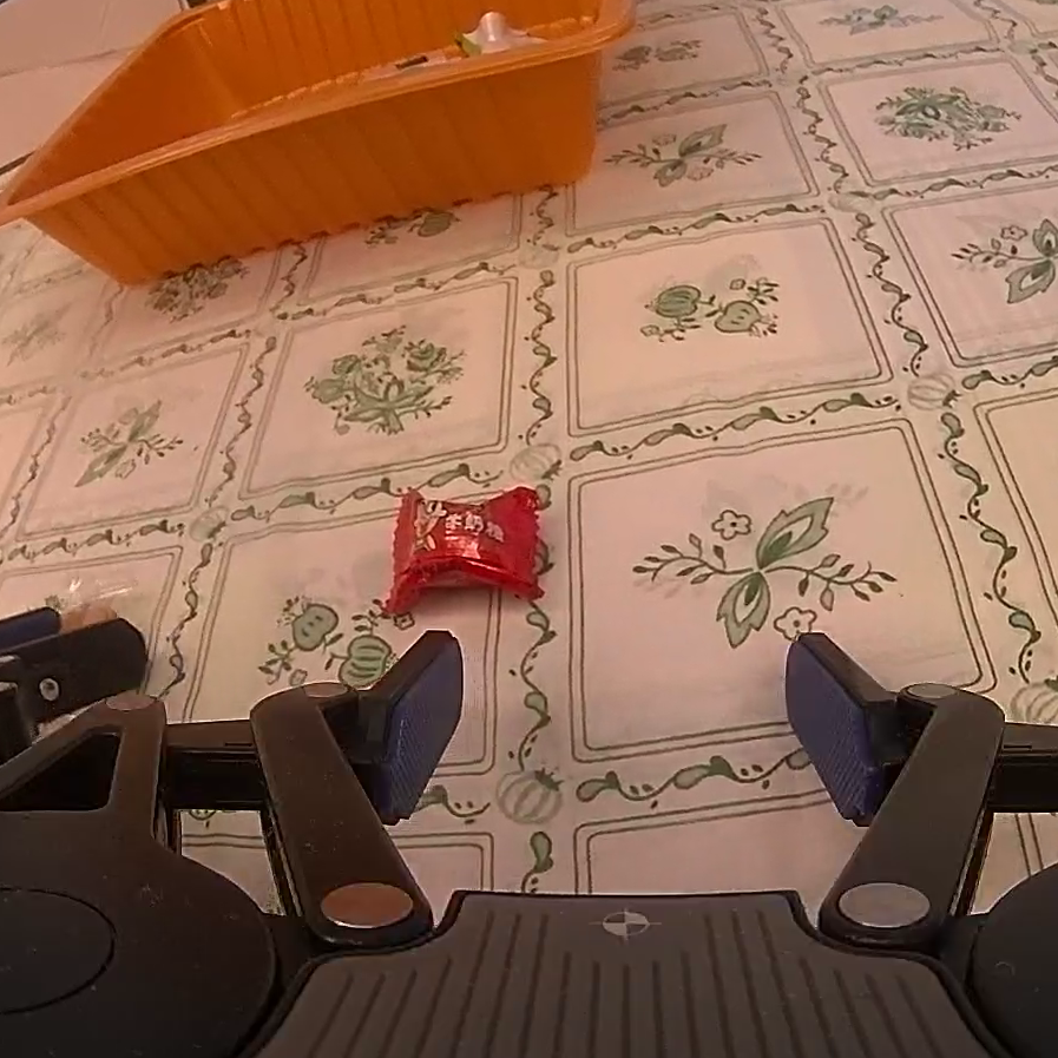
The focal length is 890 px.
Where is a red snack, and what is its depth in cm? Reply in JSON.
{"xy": [446, 541], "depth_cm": 19.7}
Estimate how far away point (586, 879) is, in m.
0.152
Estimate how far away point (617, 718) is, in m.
0.174
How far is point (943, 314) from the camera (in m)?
0.229
